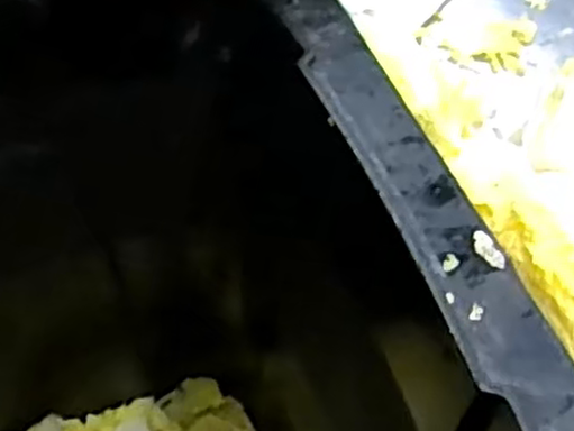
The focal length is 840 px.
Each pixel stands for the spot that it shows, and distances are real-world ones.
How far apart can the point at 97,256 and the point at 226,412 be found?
0.933ft

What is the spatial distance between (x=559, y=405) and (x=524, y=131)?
0.352 metres

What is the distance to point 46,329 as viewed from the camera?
87.3cm

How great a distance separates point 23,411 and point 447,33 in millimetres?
615

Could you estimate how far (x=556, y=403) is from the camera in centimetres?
39.2

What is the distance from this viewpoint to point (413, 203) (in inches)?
18.07

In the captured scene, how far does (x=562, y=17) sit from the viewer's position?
78.0 cm

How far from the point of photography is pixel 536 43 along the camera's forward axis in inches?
29.86

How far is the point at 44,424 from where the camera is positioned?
3.063 feet

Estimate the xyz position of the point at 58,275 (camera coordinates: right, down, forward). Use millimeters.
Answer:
(-215, 56, 808)

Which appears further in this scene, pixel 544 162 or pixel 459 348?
pixel 544 162

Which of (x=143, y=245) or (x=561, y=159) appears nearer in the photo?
(x=561, y=159)

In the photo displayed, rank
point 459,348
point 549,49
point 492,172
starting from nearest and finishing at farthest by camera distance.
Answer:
point 459,348
point 492,172
point 549,49

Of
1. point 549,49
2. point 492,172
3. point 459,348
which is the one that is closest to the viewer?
point 459,348

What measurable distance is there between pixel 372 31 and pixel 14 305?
445 mm

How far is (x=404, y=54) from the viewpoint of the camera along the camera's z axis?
0.619 m

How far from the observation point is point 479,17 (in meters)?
0.782

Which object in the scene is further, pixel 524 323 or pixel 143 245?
pixel 143 245

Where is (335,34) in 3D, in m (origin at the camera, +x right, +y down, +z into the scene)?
(0.032, -0.120, 0.549)

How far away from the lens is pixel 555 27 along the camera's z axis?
0.772 m

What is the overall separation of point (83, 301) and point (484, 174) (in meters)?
0.463

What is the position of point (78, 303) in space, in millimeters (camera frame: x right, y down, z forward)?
(-208, 87, 853)

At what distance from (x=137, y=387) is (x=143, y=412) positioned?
1.14 inches
